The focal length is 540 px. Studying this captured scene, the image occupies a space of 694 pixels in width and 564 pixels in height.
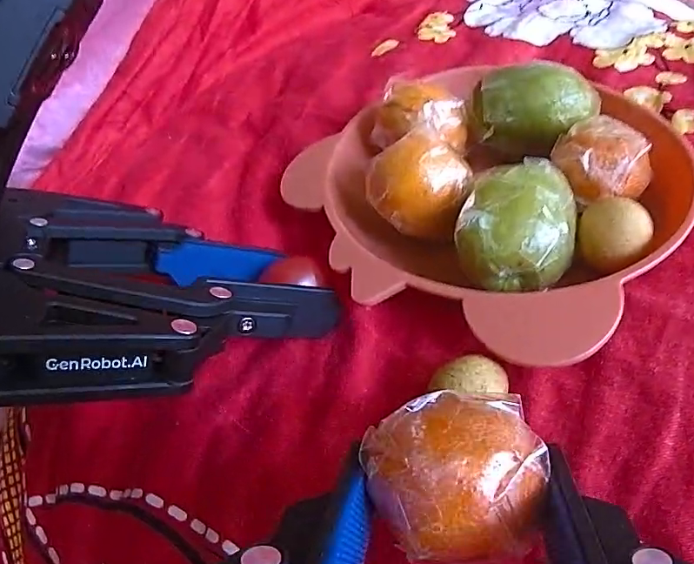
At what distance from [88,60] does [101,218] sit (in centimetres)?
26.5

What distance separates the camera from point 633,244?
153 millimetres

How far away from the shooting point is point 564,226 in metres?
0.153

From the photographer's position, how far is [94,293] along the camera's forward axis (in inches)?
5.37

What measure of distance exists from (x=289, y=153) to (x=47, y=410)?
16.7 cm

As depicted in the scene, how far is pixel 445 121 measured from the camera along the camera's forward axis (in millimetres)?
210

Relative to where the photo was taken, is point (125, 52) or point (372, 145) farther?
point (125, 52)

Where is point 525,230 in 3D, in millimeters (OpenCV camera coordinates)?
(53, -16, 152)

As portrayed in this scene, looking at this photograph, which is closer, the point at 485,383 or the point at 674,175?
the point at 485,383

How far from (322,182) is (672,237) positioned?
0.452ft

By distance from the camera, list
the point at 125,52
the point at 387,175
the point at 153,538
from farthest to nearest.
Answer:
the point at 125,52 > the point at 387,175 > the point at 153,538

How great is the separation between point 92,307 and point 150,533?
0.261 feet

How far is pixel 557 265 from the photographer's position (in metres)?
0.154

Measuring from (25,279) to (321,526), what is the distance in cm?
10.6

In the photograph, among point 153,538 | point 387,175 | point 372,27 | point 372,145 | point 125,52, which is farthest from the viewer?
point 125,52

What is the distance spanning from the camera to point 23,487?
7.33 inches

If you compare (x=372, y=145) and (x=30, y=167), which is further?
(x=30, y=167)

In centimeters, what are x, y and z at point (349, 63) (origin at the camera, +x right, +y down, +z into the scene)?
(-0.3, -13.3, 30.8)

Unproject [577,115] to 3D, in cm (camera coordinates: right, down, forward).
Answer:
(8.8, -6.8, 19.1)

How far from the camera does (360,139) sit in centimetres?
24.1

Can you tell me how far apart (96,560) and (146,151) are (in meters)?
0.265

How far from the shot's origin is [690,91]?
0.202 m

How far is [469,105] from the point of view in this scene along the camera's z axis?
21.7 centimetres
